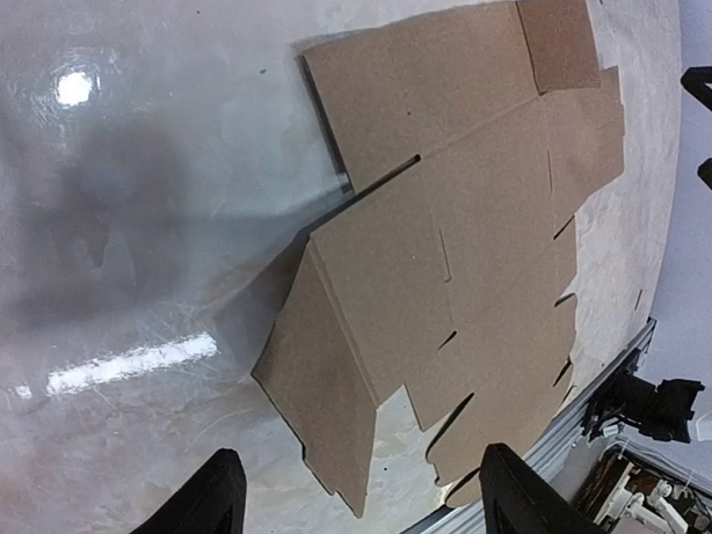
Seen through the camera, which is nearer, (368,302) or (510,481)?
(510,481)

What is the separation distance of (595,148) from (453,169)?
17.9 cm

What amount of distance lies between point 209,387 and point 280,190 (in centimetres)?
8.0

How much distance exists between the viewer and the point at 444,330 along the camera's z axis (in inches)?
8.71

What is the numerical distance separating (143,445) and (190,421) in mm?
23

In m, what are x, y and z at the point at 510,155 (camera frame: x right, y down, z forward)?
(0.087, -0.063, 0.215)

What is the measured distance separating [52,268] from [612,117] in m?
0.393

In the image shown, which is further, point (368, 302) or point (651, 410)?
point (651, 410)

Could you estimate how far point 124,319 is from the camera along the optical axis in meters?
0.122

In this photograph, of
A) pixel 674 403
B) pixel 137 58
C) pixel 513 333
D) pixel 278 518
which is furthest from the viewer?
pixel 674 403

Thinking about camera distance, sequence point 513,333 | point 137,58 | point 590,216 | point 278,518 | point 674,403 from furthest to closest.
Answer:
1. point 674,403
2. point 590,216
3. point 513,333
4. point 278,518
5. point 137,58

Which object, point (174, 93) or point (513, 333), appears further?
point (513, 333)

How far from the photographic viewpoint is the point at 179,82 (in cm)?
11.2

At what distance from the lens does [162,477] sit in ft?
0.475

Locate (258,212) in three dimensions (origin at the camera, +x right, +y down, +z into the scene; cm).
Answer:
(-3.5, -1.9, 14.1)

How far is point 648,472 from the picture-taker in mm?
641

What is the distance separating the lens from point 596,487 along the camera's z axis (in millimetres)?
691

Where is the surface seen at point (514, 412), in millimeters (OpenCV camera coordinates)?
(136, 125, 319)

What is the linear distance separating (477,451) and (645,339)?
21.07 inches

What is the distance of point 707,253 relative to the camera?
52.2cm

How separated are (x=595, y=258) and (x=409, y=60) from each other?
11.04 inches

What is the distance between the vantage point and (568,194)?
0.883 ft

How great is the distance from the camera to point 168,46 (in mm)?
106
